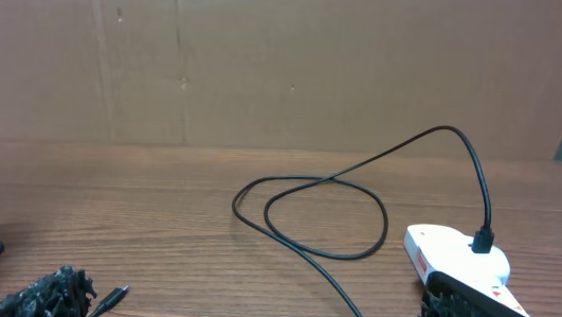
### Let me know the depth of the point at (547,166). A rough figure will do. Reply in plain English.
From the look of it, the point at (547,166) is 62 cm from the camera.

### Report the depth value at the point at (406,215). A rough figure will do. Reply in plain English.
The camera depth at the point at (406,215) is 46 cm.

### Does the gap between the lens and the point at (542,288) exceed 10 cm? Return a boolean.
true

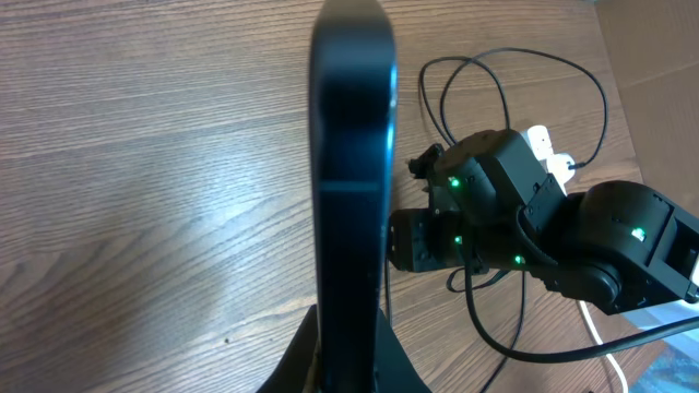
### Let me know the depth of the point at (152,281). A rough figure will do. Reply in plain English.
From the look of it, the point at (152,281) is 35 cm from the camera.

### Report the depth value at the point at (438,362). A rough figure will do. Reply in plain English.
The camera depth at the point at (438,362) is 49 cm.

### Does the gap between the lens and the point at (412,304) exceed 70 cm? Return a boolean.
false

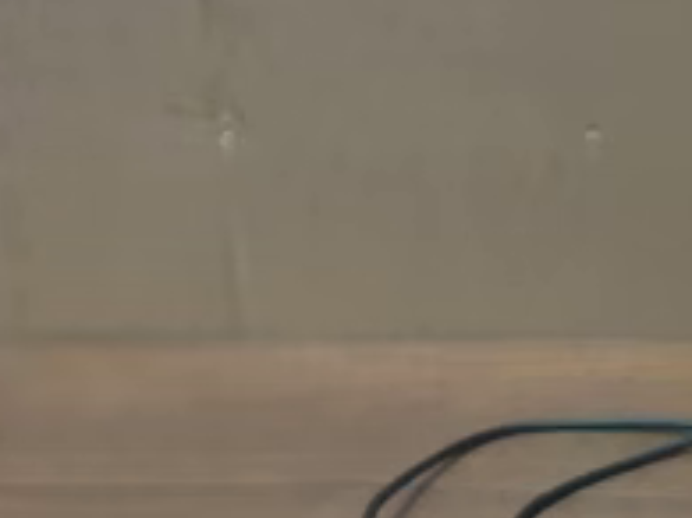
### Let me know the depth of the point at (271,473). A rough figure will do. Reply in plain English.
From the look of it, the point at (271,473) is 51 cm from the camera.

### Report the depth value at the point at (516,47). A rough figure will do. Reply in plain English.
The camera depth at the point at (516,47) is 59 cm.

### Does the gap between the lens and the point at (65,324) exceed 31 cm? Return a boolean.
true

